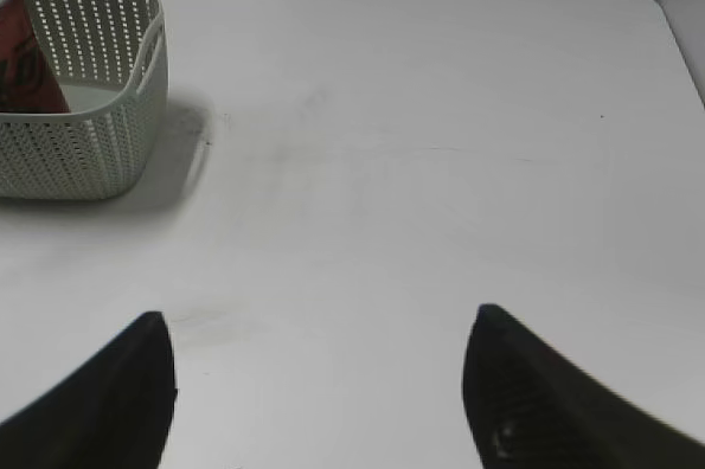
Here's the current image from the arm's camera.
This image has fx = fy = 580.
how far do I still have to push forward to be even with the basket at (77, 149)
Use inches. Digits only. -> 9.2
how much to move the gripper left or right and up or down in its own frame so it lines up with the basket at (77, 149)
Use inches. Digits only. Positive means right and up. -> (-5.4, -0.9)
